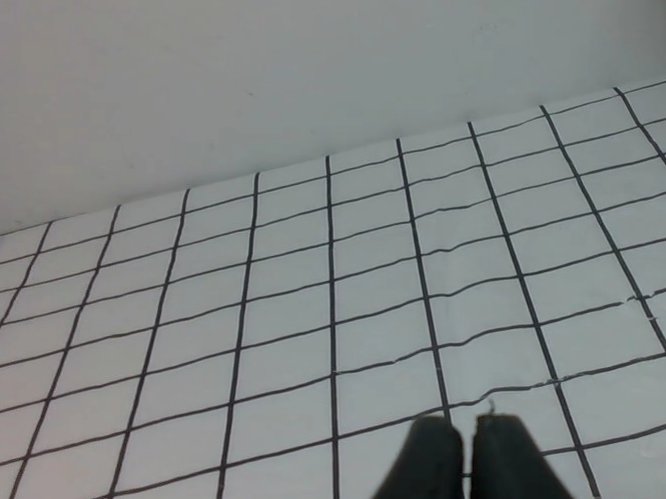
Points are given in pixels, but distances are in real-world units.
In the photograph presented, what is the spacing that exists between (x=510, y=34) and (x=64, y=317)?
0.997ft

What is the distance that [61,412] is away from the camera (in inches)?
17.47

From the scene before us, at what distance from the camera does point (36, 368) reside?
481 mm

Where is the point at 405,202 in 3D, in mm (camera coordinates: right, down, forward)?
(41, -27, 516)

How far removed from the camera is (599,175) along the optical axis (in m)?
0.478

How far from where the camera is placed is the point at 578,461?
32.1 centimetres

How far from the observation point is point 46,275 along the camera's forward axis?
1.851 feet

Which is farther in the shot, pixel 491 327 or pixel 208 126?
pixel 208 126

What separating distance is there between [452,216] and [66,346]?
0.698 ft

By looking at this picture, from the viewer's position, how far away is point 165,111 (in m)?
0.576

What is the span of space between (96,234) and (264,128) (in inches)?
4.90

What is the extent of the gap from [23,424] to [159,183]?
205 millimetres

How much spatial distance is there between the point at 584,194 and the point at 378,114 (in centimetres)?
15.8

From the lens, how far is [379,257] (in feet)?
1.562

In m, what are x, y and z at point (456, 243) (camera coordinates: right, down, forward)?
(0.064, -0.003, 0.465)

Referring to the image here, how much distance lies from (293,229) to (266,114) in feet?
0.295

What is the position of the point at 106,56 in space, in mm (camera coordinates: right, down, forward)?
(-132, -114, 557)

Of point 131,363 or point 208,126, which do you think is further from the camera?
point 208,126

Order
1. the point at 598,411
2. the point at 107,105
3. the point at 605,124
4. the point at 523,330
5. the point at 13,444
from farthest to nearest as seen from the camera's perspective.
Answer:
1. the point at 107,105
2. the point at 605,124
3. the point at 13,444
4. the point at 523,330
5. the point at 598,411

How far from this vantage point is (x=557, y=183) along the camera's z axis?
48.4 cm

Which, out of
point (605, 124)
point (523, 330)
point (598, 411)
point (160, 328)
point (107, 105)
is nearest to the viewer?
point (598, 411)

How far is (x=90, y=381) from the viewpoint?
0.459 metres

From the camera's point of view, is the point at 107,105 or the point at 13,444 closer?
the point at 13,444
